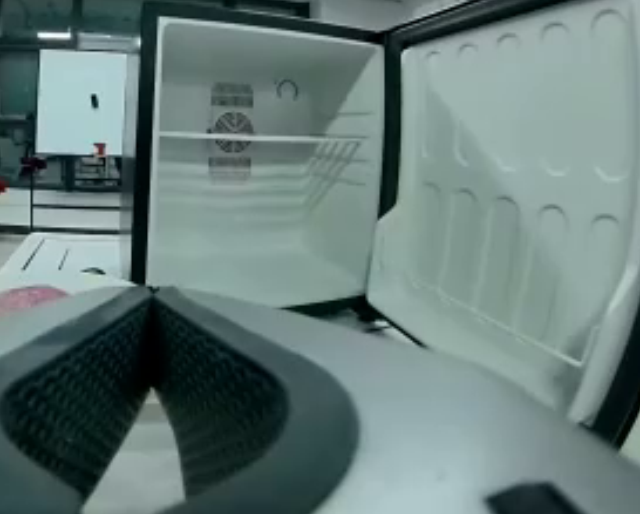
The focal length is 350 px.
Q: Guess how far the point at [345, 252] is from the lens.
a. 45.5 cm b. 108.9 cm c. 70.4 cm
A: c
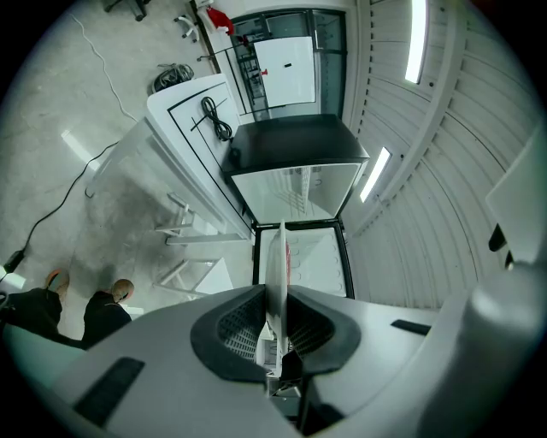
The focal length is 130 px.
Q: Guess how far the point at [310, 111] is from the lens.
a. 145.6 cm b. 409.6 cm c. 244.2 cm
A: c
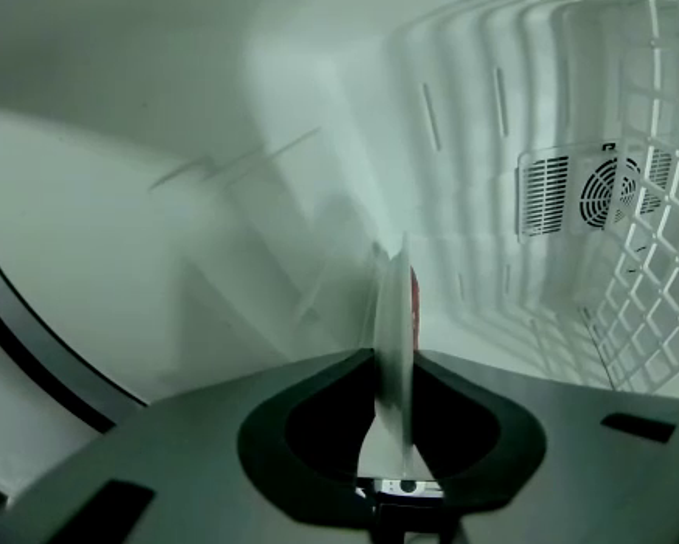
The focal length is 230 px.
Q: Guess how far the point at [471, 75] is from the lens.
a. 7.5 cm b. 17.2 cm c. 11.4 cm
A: c
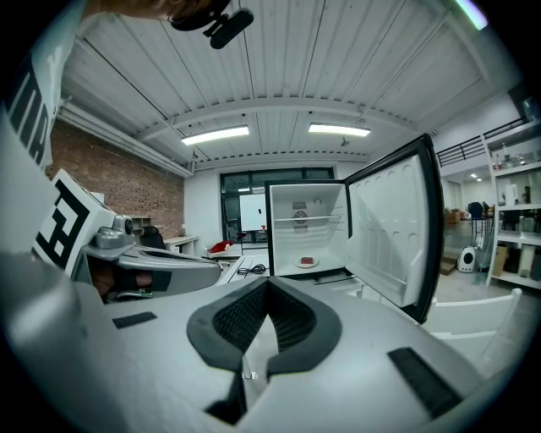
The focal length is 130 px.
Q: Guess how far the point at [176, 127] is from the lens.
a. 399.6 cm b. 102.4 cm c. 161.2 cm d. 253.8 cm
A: c
